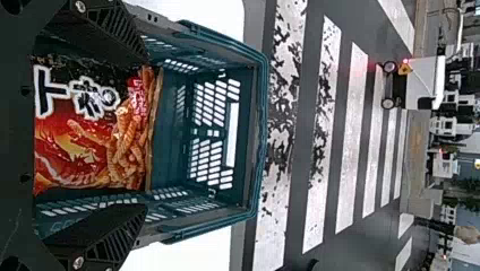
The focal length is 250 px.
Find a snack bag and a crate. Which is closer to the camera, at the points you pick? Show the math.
Snack bag: pixel (95, 96), depth ~ 26.2 cm
Crate: pixel (200, 199), depth ~ 33.7 cm
Comparison: 26.2 < 33.7
Answer: snack bag
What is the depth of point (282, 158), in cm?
195.8
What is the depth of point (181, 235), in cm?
23.1
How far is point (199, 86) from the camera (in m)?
0.396
